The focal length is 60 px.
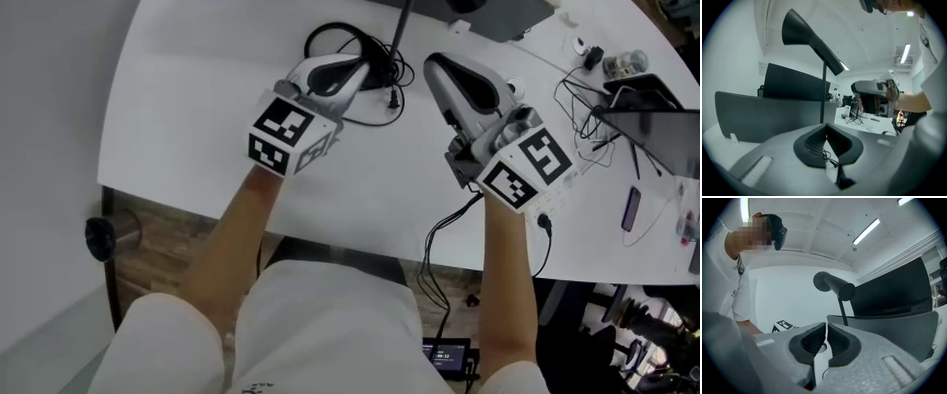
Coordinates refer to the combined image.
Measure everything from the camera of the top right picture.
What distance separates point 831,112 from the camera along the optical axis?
1.583 feet

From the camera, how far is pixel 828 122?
477 millimetres

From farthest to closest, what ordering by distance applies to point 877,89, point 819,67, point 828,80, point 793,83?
point 828,80 → point 819,67 → point 793,83 → point 877,89

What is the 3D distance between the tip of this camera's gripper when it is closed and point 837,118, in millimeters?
797

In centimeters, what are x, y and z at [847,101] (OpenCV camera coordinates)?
(109.3, 16.3, 271.2)

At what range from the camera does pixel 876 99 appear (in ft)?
0.497

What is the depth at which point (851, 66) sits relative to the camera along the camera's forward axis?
3.802 m

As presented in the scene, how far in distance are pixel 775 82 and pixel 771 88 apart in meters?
0.044

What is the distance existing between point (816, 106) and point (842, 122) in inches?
19.69

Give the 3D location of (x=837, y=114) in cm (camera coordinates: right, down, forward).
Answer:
(22.7, 30.9, 105.4)

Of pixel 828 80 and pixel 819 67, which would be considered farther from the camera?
pixel 828 80

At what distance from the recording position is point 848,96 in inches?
113.43

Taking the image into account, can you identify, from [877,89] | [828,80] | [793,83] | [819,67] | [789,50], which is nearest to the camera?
[877,89]

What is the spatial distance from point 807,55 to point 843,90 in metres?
3.722

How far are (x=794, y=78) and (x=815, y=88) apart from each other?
0.232 m

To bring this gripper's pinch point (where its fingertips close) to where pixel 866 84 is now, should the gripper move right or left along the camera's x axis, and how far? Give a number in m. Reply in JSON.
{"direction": "right", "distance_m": 0.097}

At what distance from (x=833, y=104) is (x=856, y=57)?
12.740ft

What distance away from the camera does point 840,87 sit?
16.382ft

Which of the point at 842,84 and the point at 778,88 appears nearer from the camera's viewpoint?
the point at 778,88

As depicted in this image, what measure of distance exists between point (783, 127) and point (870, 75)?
489.6 centimetres

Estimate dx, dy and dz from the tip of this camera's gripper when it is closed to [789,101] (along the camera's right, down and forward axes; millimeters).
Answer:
(-192, -36, 162)

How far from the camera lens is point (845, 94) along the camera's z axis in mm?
4558

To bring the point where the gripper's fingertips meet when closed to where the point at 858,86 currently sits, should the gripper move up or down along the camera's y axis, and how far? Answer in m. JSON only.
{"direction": "up", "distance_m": 0.083}

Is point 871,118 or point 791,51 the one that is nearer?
point 871,118

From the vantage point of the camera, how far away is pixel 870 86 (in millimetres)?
123

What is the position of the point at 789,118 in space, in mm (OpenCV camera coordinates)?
(-196, 118, 280)

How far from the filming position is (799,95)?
50.5 centimetres
